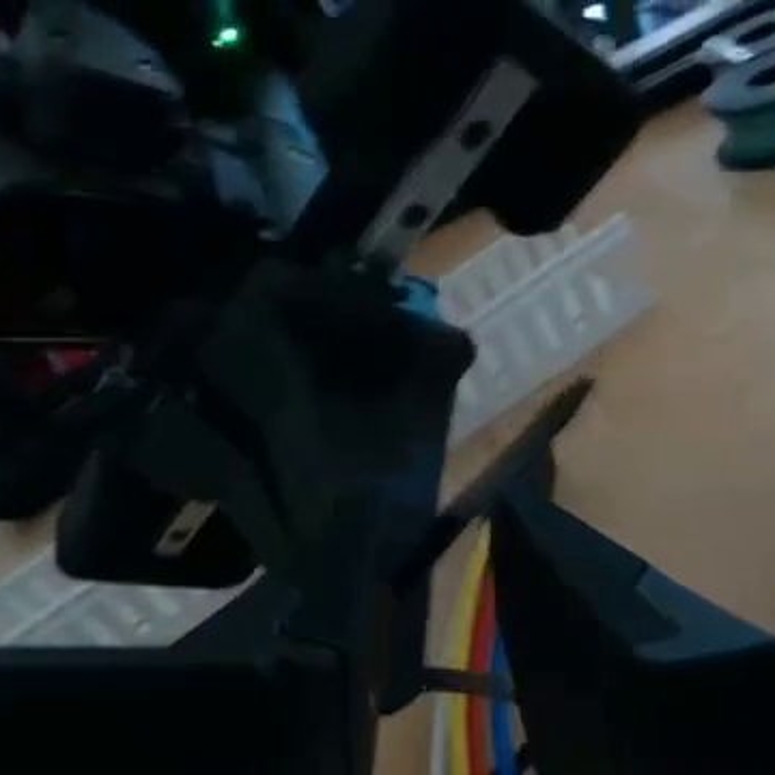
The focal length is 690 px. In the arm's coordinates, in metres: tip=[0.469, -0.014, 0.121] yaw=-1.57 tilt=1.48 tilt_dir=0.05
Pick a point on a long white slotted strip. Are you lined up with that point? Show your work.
Long white slotted strip: at (545, 291)
Spot straight below the gripper: below the picture
Offset right in the picture ≈ 0.043 m
Offset up in the picture ≈ 0.189 m
Picture right, in the arm's axes = (cos(yaw), sin(yaw)) = (cos(-1.57), sin(-1.57)) = (0.001, -1.000)
Picture up, in the arm's axes = (-sin(yaw), cos(yaw)) = (1.000, 0.001)
Move = offset right × picture right + offset up × picture up = 0.043 × (0.001, -1.000) + 0.189 × (1.000, 0.001) = (0.189, -0.043) m
New position = tip + move = (0.469, -0.014) + (0.189, -0.043) = (0.658, -0.057) m
Distance to move = √(0.189² + (-0.043)²) = 0.194 m
Lined up (within 0.02 m)? 0.194 ≥ 0.02, so no
